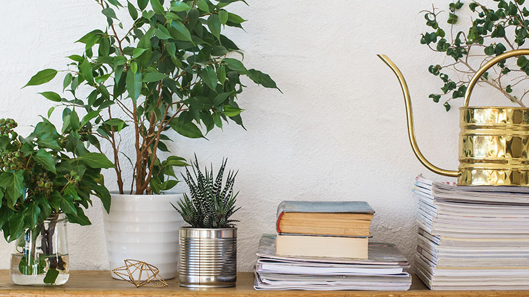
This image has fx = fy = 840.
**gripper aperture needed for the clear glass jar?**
About 8.4 centimetres.

